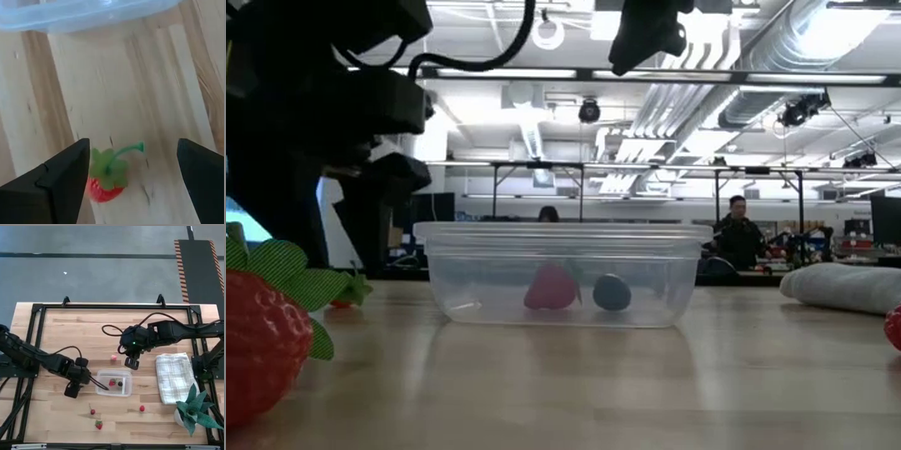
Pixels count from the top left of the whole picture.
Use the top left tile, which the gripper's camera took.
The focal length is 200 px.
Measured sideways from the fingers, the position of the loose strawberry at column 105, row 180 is 0.8 in left.
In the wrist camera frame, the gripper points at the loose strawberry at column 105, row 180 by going down.
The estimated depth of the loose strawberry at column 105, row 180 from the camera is 5.2 in.
